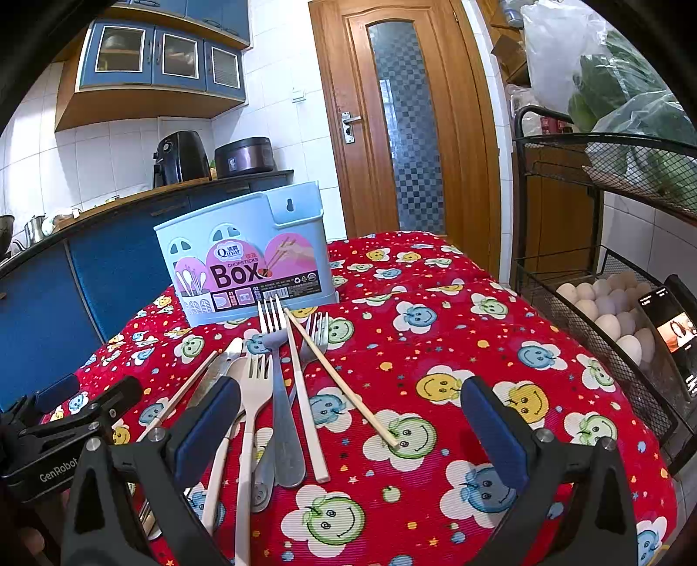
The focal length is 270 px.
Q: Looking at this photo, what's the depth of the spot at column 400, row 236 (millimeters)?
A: 472
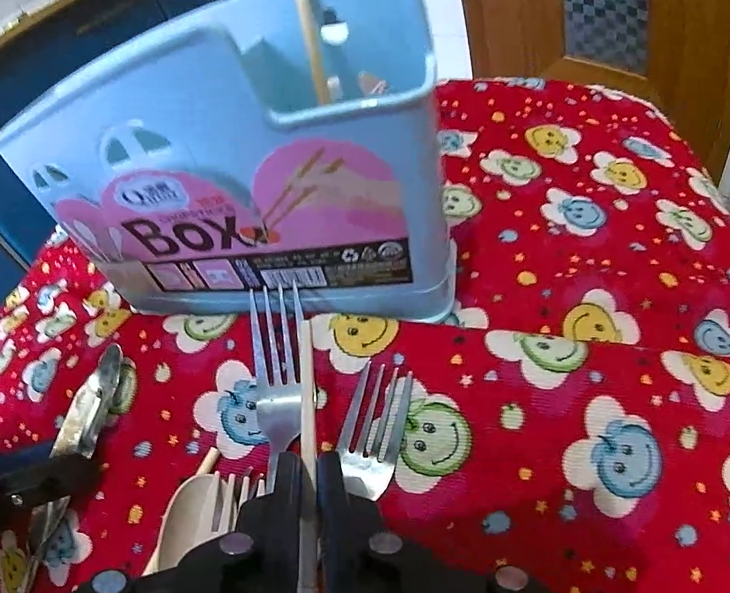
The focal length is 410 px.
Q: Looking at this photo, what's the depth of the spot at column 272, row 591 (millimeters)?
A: 62
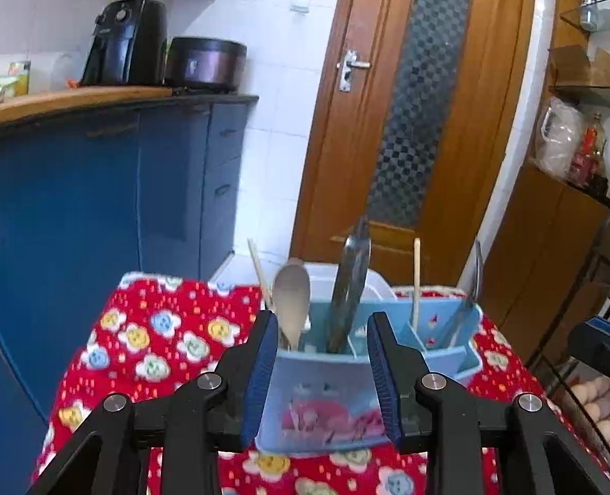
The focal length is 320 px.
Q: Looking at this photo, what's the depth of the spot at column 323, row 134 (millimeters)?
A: 1295
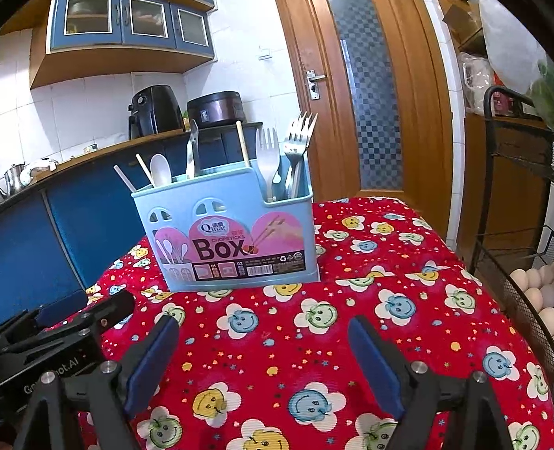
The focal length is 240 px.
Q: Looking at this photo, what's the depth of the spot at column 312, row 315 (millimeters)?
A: 204
